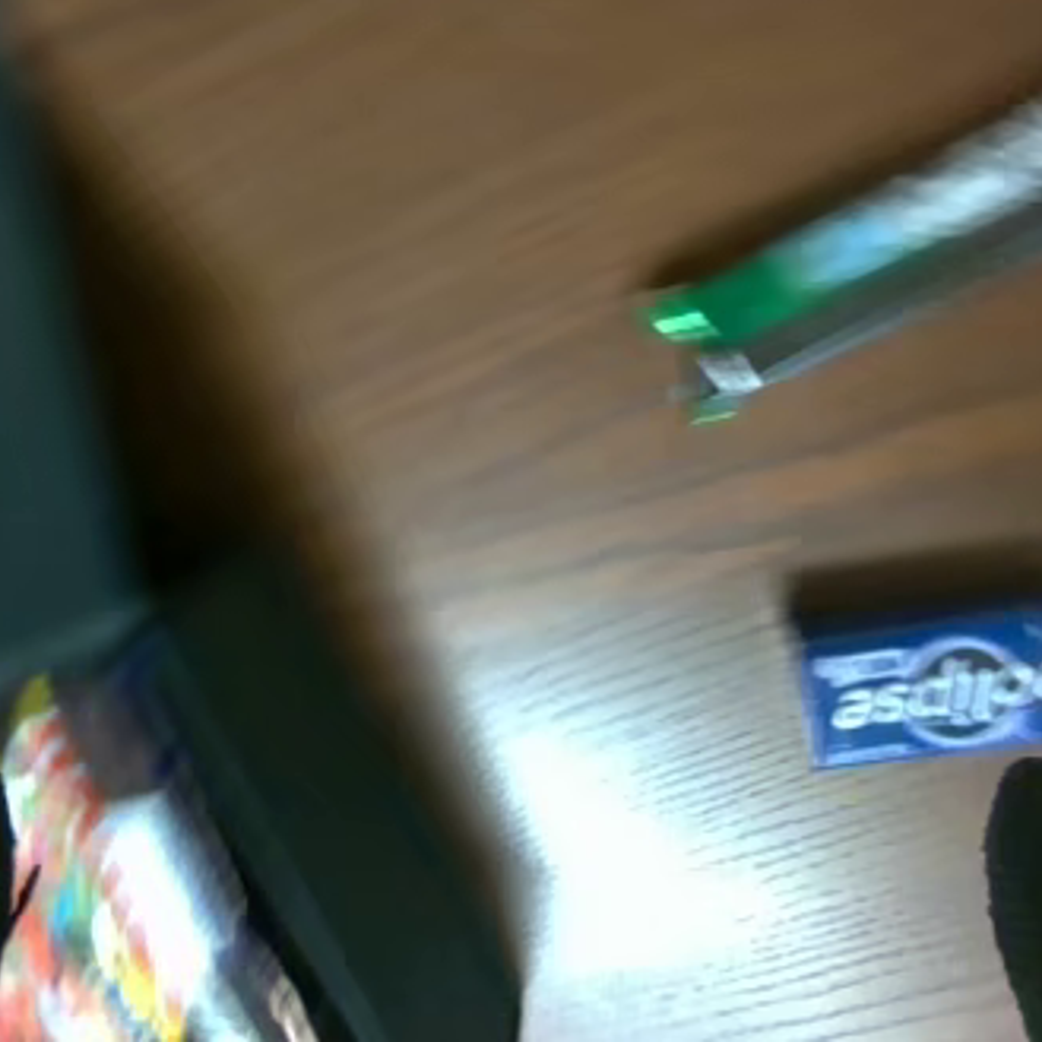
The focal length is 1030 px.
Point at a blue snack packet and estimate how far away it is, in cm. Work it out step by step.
Pixel: (980, 679)
Edges: (947, 615), (963, 750)
Size in pixels = √((963 - 947)² + (750 - 615)²) = 136 px
Real size ≈ 3.8 cm
Distance = focal length × real size / size in pixels = 1030 × 3.8 / 136 = 28.8 cm
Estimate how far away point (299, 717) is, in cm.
27.4
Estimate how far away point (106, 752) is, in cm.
24.0
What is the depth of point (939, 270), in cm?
26.3
